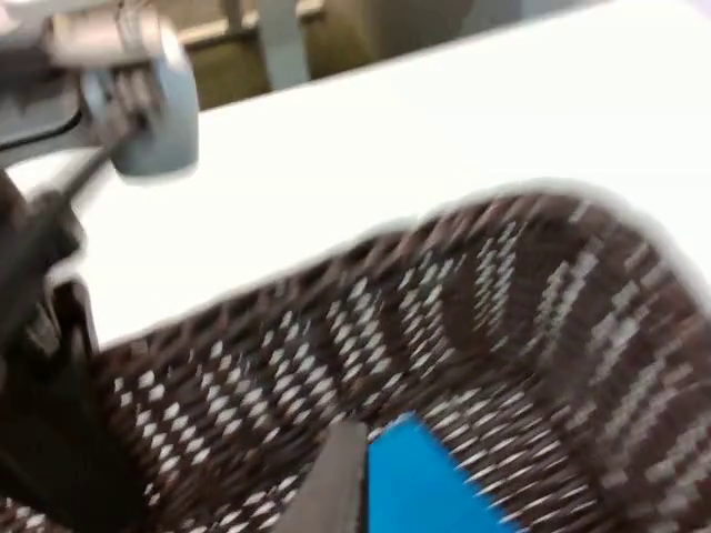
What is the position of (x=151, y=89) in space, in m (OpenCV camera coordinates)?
(-0.057, -0.055, 0.191)

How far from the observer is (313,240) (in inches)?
20.74

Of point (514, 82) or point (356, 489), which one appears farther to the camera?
point (514, 82)

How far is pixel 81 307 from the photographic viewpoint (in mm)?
209

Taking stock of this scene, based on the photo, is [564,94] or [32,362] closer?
[32,362]

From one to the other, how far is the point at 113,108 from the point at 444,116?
0.448m

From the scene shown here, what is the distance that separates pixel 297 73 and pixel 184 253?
0.656 metres

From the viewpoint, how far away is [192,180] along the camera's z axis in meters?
0.576

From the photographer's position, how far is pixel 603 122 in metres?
0.583

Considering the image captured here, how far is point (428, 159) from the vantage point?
22.52 inches

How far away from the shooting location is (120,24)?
18.5 cm

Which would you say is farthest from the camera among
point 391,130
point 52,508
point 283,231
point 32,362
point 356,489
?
point 391,130

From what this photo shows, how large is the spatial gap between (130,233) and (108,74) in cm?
37.1

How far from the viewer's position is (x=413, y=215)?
53.5 centimetres

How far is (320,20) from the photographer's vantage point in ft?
6.023

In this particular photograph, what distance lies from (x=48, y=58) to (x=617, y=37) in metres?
0.600

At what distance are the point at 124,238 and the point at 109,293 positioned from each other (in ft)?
0.181

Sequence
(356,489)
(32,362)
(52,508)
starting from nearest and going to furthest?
(356,489), (32,362), (52,508)

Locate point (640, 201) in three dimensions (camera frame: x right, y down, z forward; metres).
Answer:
(0.221, -0.065, 0.527)

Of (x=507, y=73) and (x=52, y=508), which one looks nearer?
(x=52, y=508)

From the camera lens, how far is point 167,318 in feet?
1.608

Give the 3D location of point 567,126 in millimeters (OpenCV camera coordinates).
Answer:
(182, -137, 585)

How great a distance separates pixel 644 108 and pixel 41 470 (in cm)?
56.4
